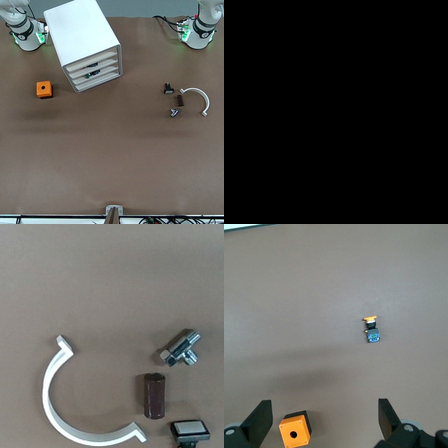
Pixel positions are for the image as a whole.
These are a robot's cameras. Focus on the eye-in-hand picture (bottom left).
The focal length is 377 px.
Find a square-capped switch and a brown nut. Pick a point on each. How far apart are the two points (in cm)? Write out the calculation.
Square-capped switch: pixel (189, 435), depth ≈ 54.6 cm
Brown nut: pixel (153, 396), depth ≈ 53.0 cm
Gap in the image plane ≈ 8.2 cm
Depth gap = 54.6 − 53.0 = 1.6 cm
Distance = √(gap in the image plane² + depth gap²) = √(8.2² + 1.6²) = 8.4 cm
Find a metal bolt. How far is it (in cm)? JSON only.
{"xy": [183, 349], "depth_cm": 51.1}
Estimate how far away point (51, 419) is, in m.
0.537
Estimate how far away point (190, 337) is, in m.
0.508
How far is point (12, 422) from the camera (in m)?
0.562
